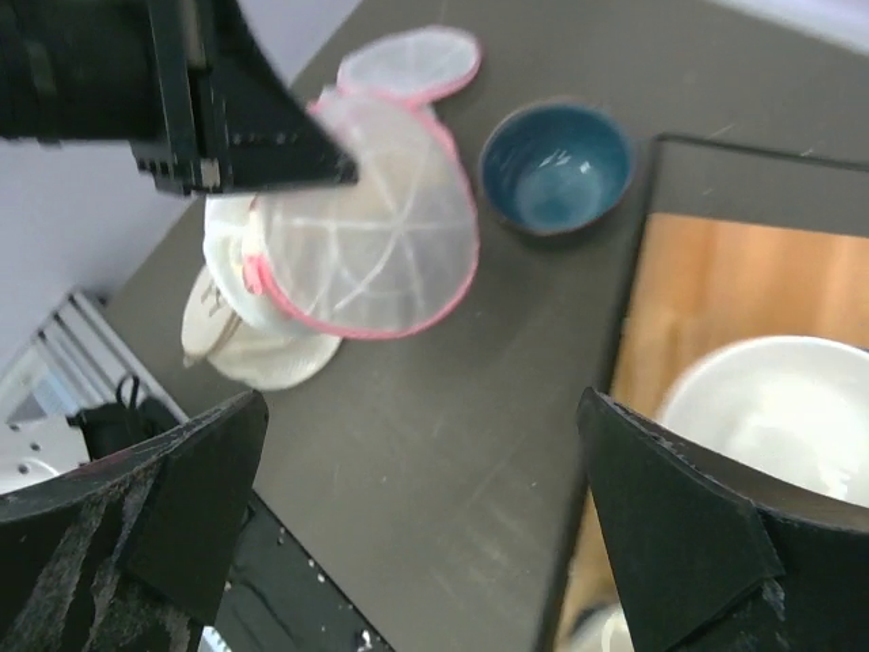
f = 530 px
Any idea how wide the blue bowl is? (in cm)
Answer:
13.0 centimetres
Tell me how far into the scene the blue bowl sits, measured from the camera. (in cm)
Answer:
53.9 centimetres
